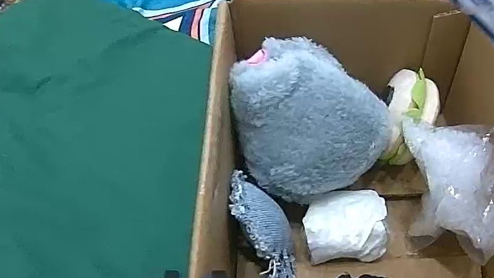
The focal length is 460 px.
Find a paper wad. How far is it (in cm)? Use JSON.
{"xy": [345, 226], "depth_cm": 21.2}
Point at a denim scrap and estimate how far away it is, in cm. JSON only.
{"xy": [262, 220], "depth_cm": 19.8}
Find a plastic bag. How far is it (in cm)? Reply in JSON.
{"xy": [460, 186], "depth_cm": 18.2}
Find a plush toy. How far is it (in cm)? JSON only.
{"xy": [305, 130], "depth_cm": 20.8}
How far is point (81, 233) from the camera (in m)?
0.287
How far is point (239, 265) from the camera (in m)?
0.229
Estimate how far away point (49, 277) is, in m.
0.273
